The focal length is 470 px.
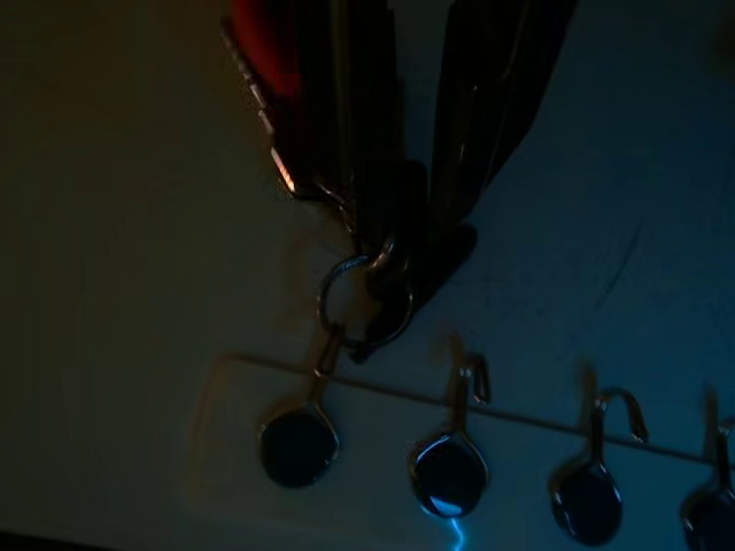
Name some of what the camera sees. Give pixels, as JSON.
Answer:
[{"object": "keys", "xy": [366, 300]}]

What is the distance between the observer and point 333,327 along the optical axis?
0.123 meters

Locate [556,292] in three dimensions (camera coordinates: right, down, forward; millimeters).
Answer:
(55, 6, 135)

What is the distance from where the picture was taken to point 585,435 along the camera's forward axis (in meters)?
0.136

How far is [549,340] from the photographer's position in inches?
5.30

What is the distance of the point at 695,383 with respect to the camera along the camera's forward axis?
0.458 feet

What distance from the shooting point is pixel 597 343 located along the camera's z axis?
0.137m

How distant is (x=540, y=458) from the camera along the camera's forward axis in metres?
0.134

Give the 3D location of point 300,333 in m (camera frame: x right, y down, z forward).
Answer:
(-0.018, 0.017, 0.124)

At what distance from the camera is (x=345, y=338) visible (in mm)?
124

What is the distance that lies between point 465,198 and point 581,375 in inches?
2.95

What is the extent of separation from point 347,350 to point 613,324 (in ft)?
0.262

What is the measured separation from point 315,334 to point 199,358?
0.032 m

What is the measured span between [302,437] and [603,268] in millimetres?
99

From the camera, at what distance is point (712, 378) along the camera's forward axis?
0.460ft
